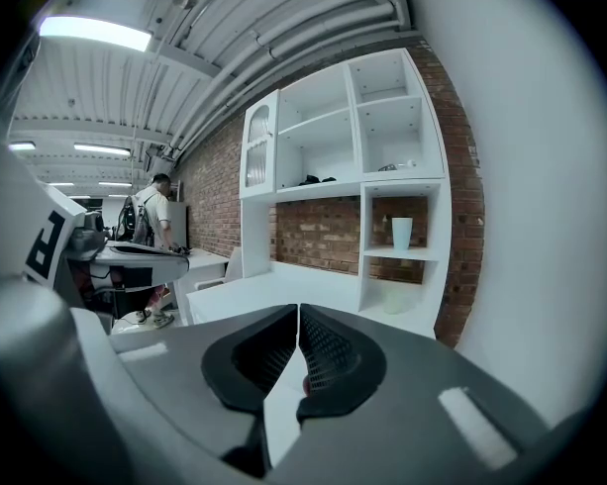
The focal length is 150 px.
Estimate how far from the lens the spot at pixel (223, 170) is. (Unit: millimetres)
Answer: 1552 mm
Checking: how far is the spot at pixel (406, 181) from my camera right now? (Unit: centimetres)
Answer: 41.7 cm
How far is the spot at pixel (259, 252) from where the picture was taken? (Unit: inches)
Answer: 40.6 in
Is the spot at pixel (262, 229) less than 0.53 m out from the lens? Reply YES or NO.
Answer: NO
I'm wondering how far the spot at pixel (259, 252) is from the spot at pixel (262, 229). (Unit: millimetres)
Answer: 171 mm
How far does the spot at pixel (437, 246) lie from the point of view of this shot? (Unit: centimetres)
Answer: 43.3 cm
